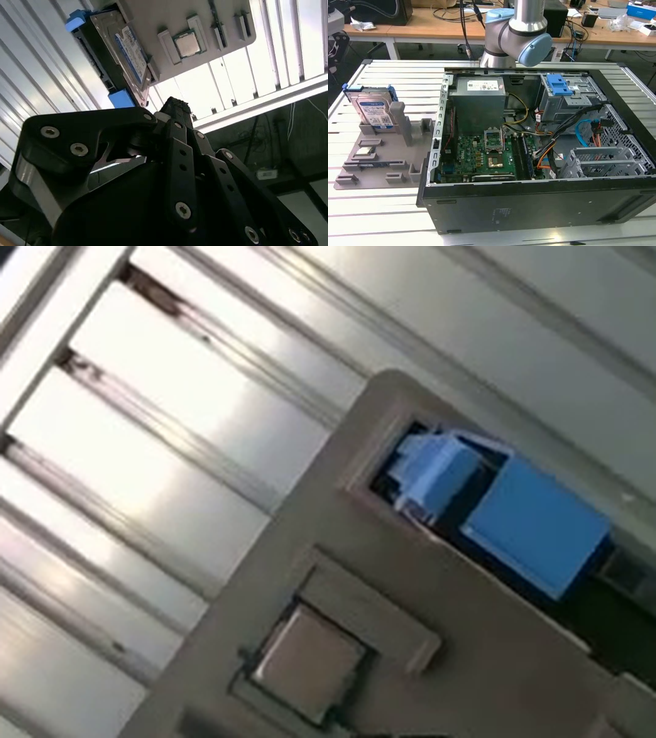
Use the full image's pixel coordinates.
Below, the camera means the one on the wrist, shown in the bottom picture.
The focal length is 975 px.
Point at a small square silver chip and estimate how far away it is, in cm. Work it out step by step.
Position in the image: (310, 653)
Endpoints: (269, 635), (345, 690)
Size in pixels = √((345 - 269)² + (690 - 635)²) = 94 px
True size ≈ 3.4 cm
Depth = focal length · true size / size in pixels = 975 · 3.4 / 94 = 35.3 cm
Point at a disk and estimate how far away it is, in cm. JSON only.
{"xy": [534, 523], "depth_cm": 20.9}
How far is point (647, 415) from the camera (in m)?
0.37
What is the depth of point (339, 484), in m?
0.36
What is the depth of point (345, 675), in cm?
35.1
